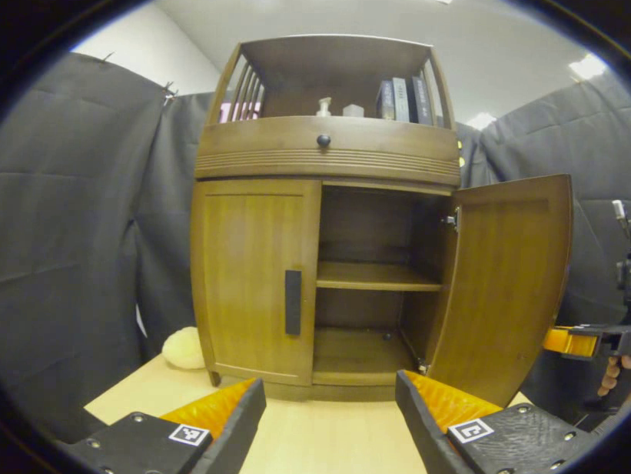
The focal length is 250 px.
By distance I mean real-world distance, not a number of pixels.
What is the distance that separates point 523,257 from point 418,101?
0.574 meters

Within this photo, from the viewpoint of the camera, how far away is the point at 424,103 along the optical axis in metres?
0.556

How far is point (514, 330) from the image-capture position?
9.09 inches

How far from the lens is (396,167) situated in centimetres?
48.2

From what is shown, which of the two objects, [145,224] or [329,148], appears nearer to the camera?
[329,148]

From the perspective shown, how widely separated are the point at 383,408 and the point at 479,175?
1.296 meters

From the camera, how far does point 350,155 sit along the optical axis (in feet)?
1.590

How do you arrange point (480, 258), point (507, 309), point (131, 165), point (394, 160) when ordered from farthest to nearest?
point (131, 165) → point (394, 160) → point (480, 258) → point (507, 309)

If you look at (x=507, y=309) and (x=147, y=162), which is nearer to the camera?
(x=507, y=309)

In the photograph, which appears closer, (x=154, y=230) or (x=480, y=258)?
(x=480, y=258)

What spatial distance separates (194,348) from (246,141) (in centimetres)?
69.5

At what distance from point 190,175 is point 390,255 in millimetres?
1025

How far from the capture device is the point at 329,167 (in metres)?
0.487

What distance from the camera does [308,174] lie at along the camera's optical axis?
19.40 inches

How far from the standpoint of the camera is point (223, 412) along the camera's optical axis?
0.087m

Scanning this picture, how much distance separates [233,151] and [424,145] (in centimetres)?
42.1

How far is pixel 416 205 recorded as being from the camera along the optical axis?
30.65 inches

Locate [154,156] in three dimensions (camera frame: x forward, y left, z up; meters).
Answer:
(1.059, 0.874, 0.512)

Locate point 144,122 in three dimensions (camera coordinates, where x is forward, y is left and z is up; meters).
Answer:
(0.946, 0.935, 0.725)

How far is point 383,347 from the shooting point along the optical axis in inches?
27.93

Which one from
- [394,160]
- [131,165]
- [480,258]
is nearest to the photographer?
[480,258]

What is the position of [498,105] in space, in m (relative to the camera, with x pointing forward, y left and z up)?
(1.041, -1.176, 1.034)

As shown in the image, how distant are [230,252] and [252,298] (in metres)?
0.124
